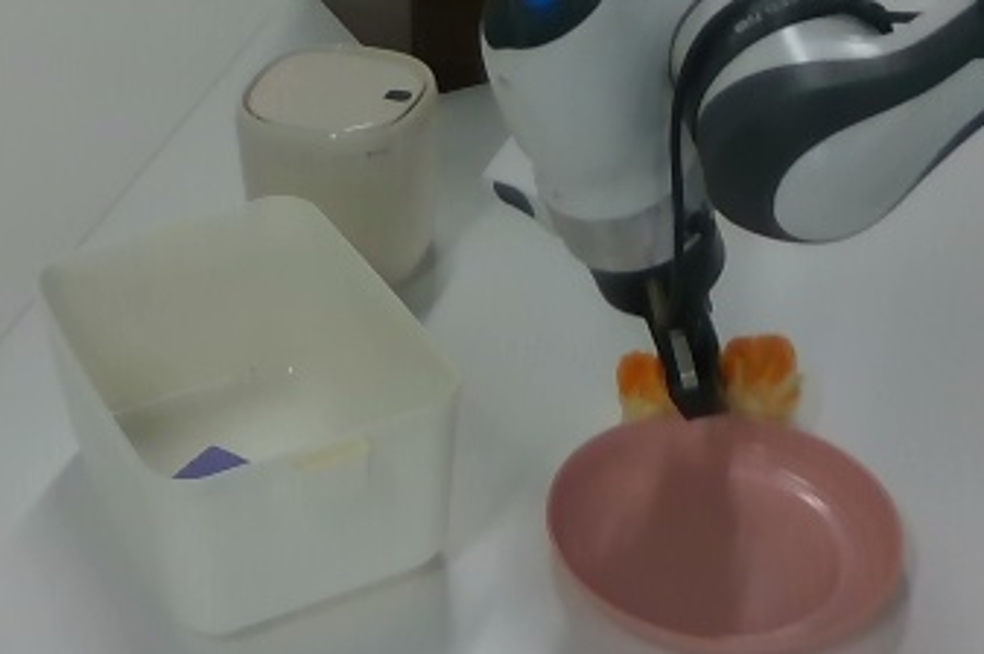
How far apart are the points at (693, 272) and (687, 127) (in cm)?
9.6
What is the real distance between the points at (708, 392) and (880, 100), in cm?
26.4
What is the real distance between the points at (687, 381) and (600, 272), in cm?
8.5
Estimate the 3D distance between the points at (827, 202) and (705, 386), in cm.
22.3
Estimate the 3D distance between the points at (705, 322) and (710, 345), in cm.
2.3
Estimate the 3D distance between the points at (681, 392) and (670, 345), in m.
0.03
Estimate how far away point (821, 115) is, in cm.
77.3
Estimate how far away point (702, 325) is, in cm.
102.0
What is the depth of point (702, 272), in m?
0.97
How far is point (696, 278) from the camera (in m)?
0.97
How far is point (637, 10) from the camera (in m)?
0.83
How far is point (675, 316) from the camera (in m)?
0.98
